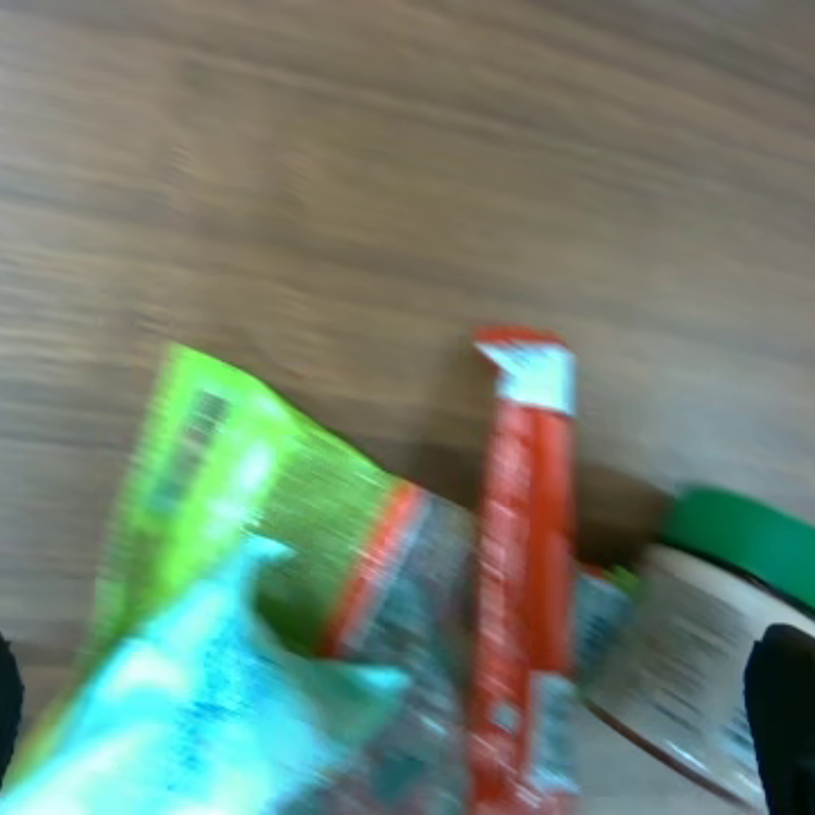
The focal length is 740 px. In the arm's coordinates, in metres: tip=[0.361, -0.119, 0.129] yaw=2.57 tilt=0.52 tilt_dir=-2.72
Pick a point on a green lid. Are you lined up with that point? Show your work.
Green lid: at (725, 528)
Going straight down, the gripper lands at: (253, 511)
Gap right in the picture ~ 0.146 m
Gap up in the picture ~ -0.006 m
Picture right, in the arm's axes = (cos(yaw), sin(yaw)) = (cos(2.57), sin(2.57)) = (-0.841, 0.541)
Picture up, in the arm's axes = (-sin(yaw), cos(yaw)) = (-0.541, -0.841)
Move = gap right * picture right + gap up * picture up = 0.146 * (-0.841, 0.541) + (-0.006) * (-0.541, -0.841) = (-0.120, 0.084) m
Target = tip + move = (0.361, -0.119) + (-0.120, 0.084) = (0.241, -0.035) m
Distance to move = sqrt((-0.120)**2 + 0.084**2) = 0.146 m
Lined up (within 0.02 m)? 0.146 >= 0.02, so no
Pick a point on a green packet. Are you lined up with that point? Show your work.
Green packet: at (241, 472)
Going straight down, the gripper lands at: (253, 511)
Gap right in the picture ~ -0.003 m
Gap up in the picture ~ 0.012 m
Picture right, in the arm's axes = (cos(yaw), sin(yaw)) = (cos(2.57), sin(2.57)) = (-0.841, 0.541)
Picture up, in the arm's axes = (-sin(yaw), cos(yaw)) = (-0.541, -0.841)
Move = gap right * picture right + gap up * picture up = -0.003 * (-0.841, 0.541) + 0.012 * (-0.541, -0.841) = (-0.004, -0.012) m
Target = tip + move = (0.361, -0.119) + (-0.004, -0.012) = (0.357, -0.131) m
Distance to move = sqrt((-0.004)**2 + (-0.012)**2) = 0.013 m
Lined up (within 0.02 m)? 0.013 < 0.02, so yes
